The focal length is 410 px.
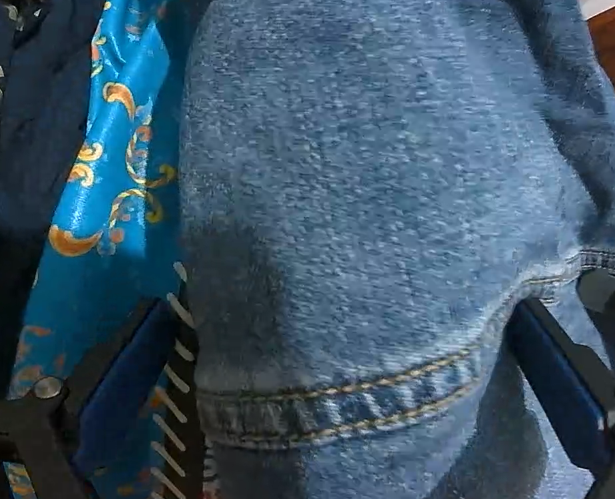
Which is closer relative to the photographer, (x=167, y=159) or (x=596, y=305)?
(x=167, y=159)

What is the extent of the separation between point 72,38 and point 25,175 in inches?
1.90

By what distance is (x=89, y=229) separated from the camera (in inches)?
4.22

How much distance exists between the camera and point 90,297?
109 millimetres

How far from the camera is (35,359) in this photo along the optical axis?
97 mm

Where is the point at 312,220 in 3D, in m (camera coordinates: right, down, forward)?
(0.001, -0.005, 0.073)

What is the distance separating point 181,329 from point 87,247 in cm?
3.7

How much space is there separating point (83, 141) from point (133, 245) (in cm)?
3.5

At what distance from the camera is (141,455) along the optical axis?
10.8 centimetres

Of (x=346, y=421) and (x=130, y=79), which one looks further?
(x=130, y=79)

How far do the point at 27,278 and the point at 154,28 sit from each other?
3.60 inches

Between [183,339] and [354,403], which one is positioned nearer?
[354,403]

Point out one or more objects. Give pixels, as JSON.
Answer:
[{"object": "denim jacket", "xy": [374, 131]}]

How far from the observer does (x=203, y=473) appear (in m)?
0.11

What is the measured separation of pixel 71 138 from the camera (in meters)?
0.11

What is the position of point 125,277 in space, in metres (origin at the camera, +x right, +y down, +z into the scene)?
(-0.055, 0.010, 0.117)

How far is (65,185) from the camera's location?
0.341 ft

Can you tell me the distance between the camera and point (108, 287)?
0.369 ft
